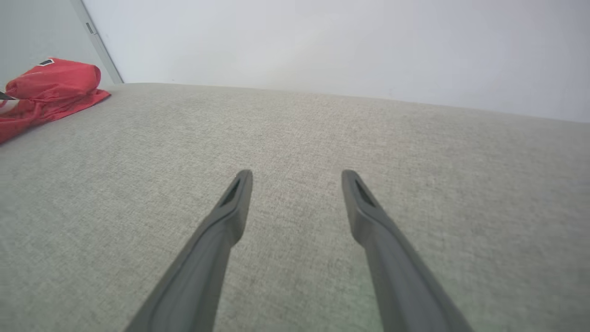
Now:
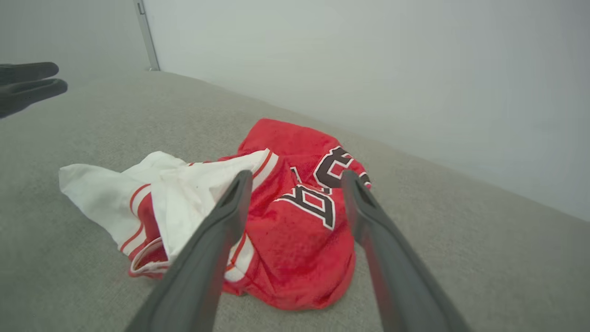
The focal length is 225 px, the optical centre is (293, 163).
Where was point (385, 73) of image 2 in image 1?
[357, 37]
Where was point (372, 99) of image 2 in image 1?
[350, 74]
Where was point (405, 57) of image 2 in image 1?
[375, 11]
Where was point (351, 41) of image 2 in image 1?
[309, 12]
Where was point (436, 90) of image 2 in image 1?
[423, 39]
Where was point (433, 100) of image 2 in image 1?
[423, 53]
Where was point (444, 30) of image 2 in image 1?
out of view
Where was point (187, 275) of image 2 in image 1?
on the gripper
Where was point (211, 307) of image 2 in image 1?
on the gripper
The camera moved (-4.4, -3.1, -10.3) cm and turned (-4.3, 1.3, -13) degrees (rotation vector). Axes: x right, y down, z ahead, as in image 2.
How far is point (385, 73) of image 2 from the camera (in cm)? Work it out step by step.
Same point in image 1: (357, 37)
Lens distortion: small
Corrected for the turn = (357, 37) rotated by (4.3, -1.3, 13) degrees = (384, 33)
Parallax in y = 33 - 73 = -40 px
Pixels from centre = 33 - 163 = -130 px
Depth = (focal length × move down - pixels from centre × move ahead) / parallax = (225 × (-3.1) - (-130) × (-10.3)) / (-40) = (-697.5 - 1339) / (-40) = -2036.5 / (-40) = 50.9 cm
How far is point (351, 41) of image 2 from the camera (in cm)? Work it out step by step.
Same point in image 1: (309, 12)
Lens distortion: small
Corrected for the turn = (309, 12) rotated by (4.3, -1.3, 13) degrees = (342, -6)
Parallax in y = -6 - 41 = -47 px
Pixels from centre = -6 - 163 = -169 px
Depth = (focal length × move down - pixels from centre × move ahead) / parallax = (225 × (-3.1) - (-169) × (-10.3)) / (-47) = (-697.5 - 1740.7) / (-47) = -2438.2 / (-47) = 51.9 cm
